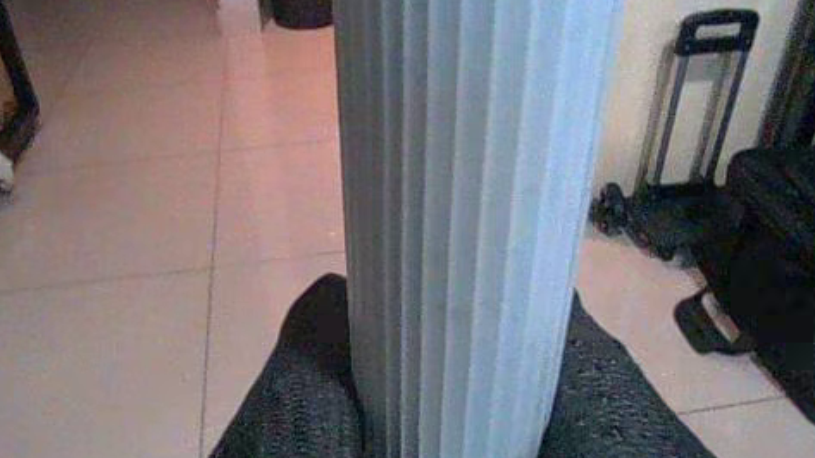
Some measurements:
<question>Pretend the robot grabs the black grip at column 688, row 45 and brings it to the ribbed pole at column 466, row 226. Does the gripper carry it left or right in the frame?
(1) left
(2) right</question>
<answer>(1) left</answer>
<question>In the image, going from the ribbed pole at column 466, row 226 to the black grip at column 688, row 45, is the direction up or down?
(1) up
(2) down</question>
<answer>(1) up</answer>
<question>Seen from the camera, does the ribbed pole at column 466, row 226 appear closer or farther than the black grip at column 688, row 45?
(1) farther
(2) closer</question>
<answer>(2) closer</answer>
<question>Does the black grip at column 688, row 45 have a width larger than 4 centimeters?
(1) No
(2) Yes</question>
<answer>(2) Yes</answer>
